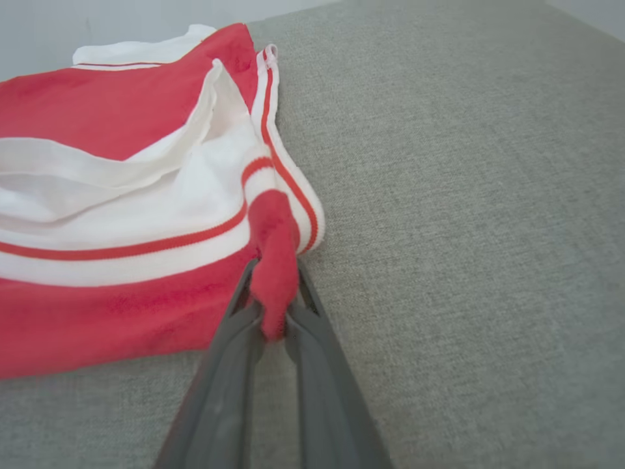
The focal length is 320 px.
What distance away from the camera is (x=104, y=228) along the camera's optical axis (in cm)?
12.9

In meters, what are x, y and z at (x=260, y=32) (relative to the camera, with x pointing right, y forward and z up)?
(-0.043, 0.269, 0.165)

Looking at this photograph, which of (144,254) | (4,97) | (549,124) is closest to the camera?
(144,254)

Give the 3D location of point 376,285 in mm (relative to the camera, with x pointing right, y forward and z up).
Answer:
(23, 119, -19)

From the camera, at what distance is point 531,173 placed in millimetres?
145

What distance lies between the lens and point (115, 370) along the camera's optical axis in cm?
10.7

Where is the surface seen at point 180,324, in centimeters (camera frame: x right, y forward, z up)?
(-4.7, 10.8, -3.2)

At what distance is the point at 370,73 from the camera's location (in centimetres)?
20.8

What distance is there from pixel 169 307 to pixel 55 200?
0.249 feet

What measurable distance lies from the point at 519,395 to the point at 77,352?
0.15 meters

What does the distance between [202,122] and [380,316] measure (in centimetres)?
12.3

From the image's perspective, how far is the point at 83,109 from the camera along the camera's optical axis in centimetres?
20.2

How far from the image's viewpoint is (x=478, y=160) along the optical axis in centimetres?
15.2

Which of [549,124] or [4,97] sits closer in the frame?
[549,124]

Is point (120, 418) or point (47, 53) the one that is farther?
point (47, 53)

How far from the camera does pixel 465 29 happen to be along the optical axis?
244 millimetres

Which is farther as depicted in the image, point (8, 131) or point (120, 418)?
point (8, 131)

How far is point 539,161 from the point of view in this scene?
5.86 inches

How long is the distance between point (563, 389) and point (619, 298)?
0.04 meters

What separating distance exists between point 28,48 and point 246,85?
1.538 ft

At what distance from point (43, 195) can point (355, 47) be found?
0.700ft

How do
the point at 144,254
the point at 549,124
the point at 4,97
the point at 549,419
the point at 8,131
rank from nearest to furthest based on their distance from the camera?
1. the point at 549,419
2. the point at 144,254
3. the point at 549,124
4. the point at 8,131
5. the point at 4,97

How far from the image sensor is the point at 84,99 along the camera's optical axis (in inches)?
8.31
